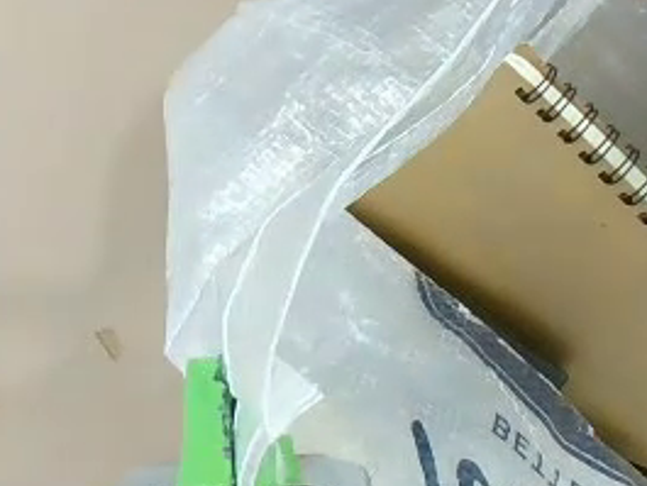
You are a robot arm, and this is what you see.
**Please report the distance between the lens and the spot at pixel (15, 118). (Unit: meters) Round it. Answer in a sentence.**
The range from the camera to the spot at pixel (15, 118) is 0.35 meters.

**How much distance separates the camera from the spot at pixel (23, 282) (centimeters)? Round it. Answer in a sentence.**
The spot at pixel (23, 282) is at a depth of 35 centimeters.

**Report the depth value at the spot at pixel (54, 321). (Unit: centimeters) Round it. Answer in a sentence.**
Seen from the camera, the spot at pixel (54, 321) lies at a depth of 35 centimeters.

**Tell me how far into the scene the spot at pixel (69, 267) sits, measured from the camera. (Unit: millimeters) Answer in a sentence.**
The depth of the spot at pixel (69, 267) is 349 millimeters.

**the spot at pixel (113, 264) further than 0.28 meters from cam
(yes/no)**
Yes

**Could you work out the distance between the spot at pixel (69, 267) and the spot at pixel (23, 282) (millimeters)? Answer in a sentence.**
The vector from the spot at pixel (69, 267) to the spot at pixel (23, 282) has a length of 20 millimeters.

